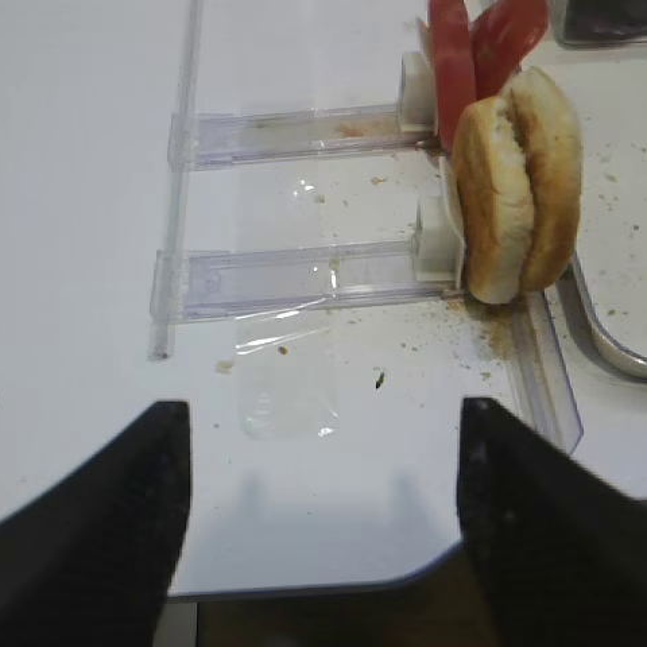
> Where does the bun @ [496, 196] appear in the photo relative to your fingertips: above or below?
Above
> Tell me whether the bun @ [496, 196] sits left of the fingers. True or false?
False
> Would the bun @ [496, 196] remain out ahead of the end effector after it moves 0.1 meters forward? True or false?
True
